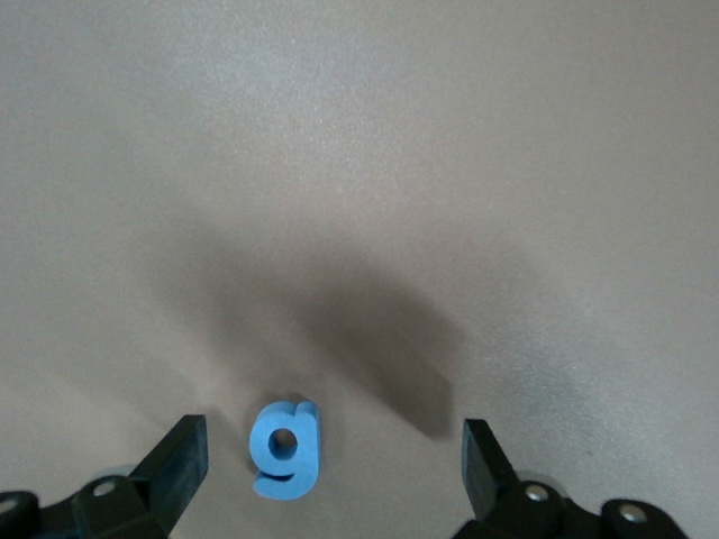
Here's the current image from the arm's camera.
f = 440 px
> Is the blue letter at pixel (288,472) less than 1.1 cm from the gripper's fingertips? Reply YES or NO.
NO
